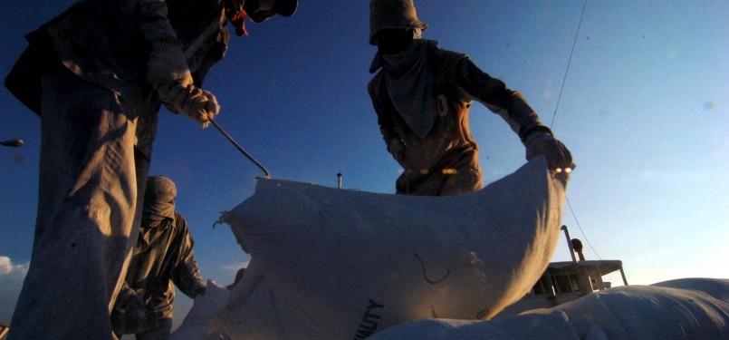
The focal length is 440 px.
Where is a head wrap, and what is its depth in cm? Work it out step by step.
Position in the image: (411, 83)
Edges: (414, 30), (421, 138)
Size in the image = sqrt((421 - 414)^2 + (138 - 30)^2) = 108 px
True size: about 46.8 cm
Distance = focal length * true size / size in the image = 440 * 46.8 / 108 = 190.7 cm
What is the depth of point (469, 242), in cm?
103.3
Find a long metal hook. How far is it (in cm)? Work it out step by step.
Position in the image: (241, 150)
Edges: (210, 120), (270, 177)
Size in the image = sqrt((270 - 210)^2 + (177 - 120)^2) = 83 px
True size: about 22.7 cm
Distance = focal length * true size / size in the image = 440 * 22.7 / 83 = 120.3 cm
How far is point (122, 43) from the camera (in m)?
1.313
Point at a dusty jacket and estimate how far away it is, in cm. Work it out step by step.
Position in the image: (449, 125)
Edges: (397, 189), (487, 74)
Size in the image = sqrt((487 - 397)^2 + (189 - 74)^2) = 146 px
True size: about 60.3 cm
Distance = focal length * true size / size in the image = 440 * 60.3 / 146 = 181.7 cm
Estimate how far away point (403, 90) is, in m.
1.910
